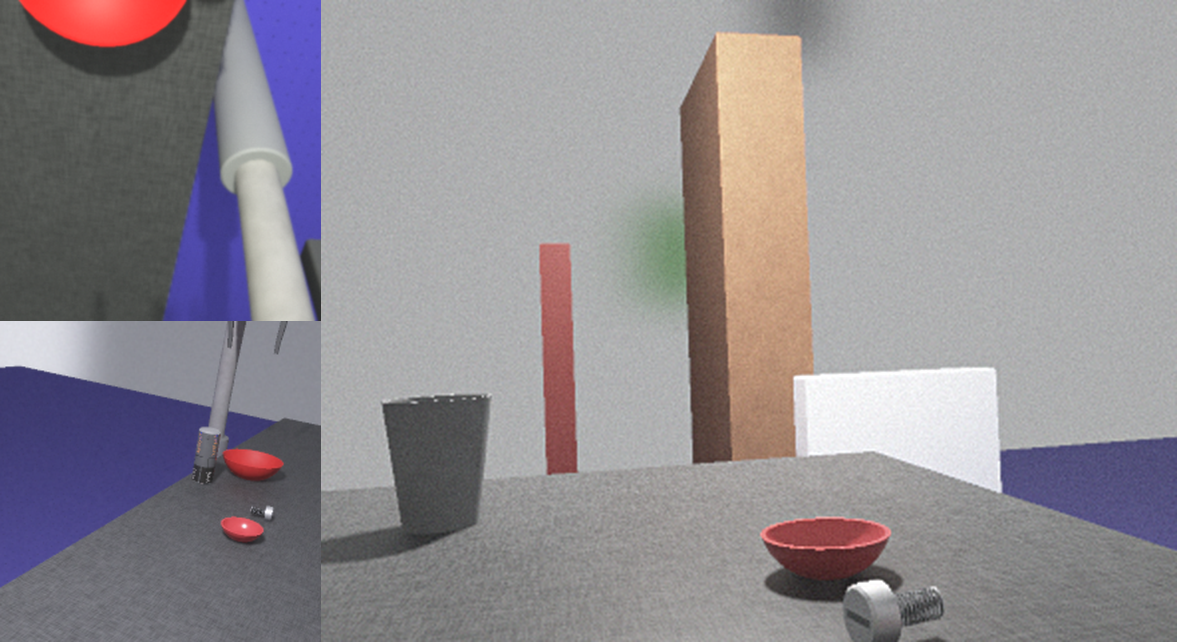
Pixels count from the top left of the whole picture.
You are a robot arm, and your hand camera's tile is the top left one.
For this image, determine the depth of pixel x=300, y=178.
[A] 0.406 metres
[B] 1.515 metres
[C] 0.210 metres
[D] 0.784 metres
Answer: B
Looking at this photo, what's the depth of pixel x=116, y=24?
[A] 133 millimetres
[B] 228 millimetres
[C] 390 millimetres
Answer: C
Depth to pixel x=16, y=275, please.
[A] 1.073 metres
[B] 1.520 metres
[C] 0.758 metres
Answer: C
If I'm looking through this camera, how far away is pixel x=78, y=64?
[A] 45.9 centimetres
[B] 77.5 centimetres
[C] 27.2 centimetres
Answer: A
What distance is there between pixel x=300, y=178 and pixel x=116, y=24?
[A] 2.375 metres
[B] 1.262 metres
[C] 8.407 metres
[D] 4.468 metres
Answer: B
